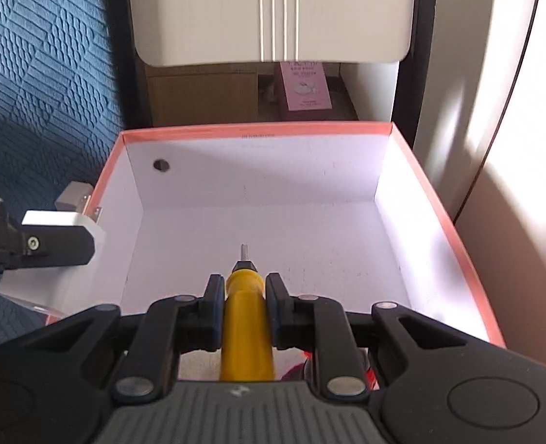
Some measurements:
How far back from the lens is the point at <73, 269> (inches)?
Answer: About 5.8 inches.
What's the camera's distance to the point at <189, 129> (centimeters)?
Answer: About 36.8 centimeters.
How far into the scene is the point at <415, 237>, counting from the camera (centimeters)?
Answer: About 34.0 centimeters.
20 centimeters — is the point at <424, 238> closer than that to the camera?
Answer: No.
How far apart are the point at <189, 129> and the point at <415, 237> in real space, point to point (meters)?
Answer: About 0.260 meters.
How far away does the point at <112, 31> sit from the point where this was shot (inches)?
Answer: About 12.1 inches.
